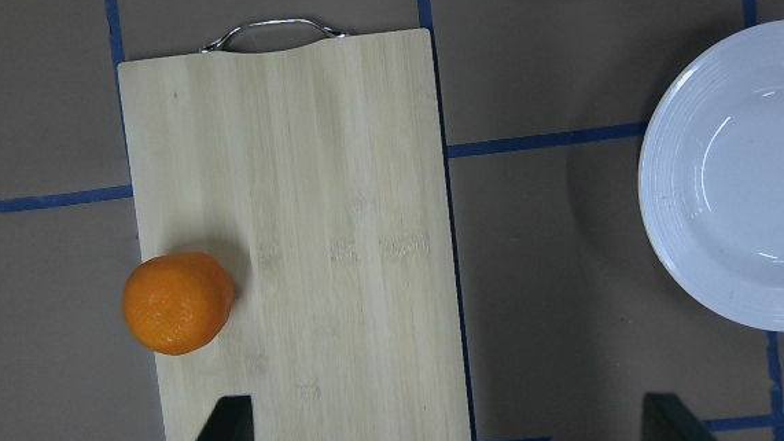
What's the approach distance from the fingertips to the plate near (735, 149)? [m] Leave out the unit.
0.327
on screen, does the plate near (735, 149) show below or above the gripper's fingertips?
above
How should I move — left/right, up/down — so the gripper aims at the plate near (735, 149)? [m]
right by 0.243, up by 0.046
